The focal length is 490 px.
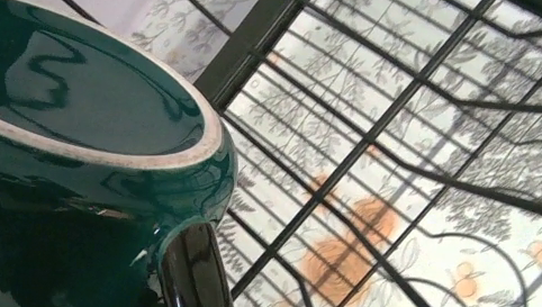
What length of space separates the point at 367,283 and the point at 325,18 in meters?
0.191

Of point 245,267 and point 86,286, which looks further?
point 245,267

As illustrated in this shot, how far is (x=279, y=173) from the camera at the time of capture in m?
0.362

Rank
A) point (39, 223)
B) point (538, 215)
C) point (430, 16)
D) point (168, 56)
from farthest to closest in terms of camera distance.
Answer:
point (168, 56), point (430, 16), point (538, 215), point (39, 223)

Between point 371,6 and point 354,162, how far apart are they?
0.368 feet

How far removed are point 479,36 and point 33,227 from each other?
32.8 centimetres

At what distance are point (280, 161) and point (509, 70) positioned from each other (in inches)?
6.18

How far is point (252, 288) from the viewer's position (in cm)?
35.2

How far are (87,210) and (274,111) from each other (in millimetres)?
302

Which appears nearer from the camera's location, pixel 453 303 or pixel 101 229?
pixel 101 229

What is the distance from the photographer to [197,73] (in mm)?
398

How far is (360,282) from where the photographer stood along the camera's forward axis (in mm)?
332

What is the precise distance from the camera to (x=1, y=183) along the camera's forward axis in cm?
6.4

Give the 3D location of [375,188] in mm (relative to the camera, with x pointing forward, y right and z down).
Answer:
(340, 69, 24)

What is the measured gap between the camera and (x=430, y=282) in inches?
12.65

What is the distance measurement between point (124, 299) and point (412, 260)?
0.273 meters

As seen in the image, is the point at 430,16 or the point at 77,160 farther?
the point at 430,16

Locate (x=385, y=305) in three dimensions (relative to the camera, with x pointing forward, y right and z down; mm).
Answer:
(326, 73, 99)

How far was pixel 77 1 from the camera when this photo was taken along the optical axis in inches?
14.10

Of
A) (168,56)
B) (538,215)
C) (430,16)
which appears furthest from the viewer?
(168,56)

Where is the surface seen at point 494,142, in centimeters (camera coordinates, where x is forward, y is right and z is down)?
(32.3, 13.7, -0.7)

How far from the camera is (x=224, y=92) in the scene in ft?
1.067

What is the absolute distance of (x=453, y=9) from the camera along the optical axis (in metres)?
0.344
